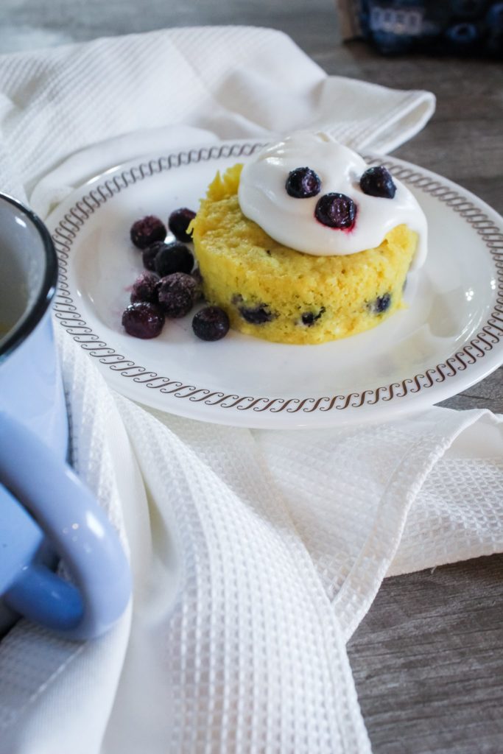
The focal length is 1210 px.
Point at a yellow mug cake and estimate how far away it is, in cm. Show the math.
Location: (306, 242)
Edges: (195, 251), (426, 230)
Size in the image = sqrt((426 - 195)^2 + (251 - 230)^2) = 232 px
True size ≈ 8.2 cm
Distance from the camera = focal length * true size / size in the image = 1210 * 8.2 / 232 = 42.8 cm
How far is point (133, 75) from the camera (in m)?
0.522
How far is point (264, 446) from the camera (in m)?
0.365
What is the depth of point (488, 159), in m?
0.522
